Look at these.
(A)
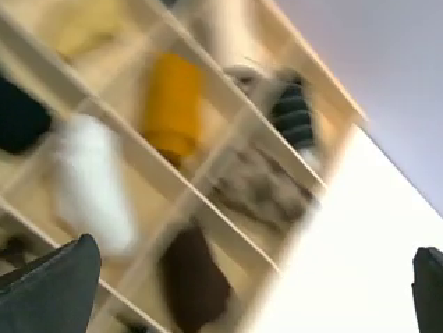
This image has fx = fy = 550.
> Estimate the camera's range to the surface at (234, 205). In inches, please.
Approximately 19.8 inches
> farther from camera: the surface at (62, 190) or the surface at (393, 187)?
The surface at (393, 187)
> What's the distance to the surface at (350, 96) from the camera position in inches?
Approximately 24.7 inches
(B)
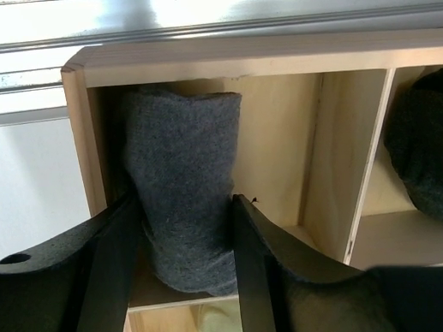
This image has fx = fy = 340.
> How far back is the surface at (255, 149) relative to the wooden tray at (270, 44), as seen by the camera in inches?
Approximately 1.9 inches
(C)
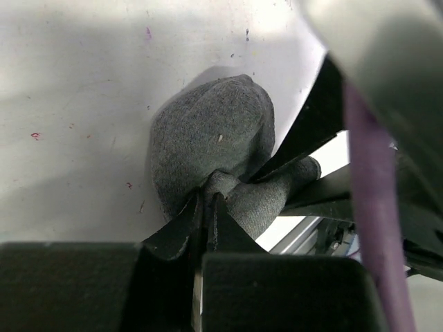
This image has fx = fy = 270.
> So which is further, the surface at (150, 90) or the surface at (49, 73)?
The surface at (150, 90)
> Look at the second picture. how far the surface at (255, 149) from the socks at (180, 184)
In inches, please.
Approximately 2.6 inches
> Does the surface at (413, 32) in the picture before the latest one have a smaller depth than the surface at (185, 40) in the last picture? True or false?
False
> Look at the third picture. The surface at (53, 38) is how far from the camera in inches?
Approximately 3.5 inches
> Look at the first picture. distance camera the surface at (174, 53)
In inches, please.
Approximately 19.8 inches
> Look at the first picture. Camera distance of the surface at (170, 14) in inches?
Approximately 19.9 inches
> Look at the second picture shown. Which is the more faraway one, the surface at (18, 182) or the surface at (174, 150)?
The surface at (18, 182)
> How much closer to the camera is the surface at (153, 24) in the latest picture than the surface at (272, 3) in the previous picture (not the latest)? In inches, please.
1.6 inches
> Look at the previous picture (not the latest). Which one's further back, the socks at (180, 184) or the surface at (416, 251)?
The surface at (416, 251)
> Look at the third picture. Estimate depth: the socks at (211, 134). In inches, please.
Approximately 4.9 inches
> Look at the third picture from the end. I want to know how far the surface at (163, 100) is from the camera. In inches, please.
Approximately 18.9 inches
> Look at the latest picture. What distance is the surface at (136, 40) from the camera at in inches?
Approximately 4.2 inches
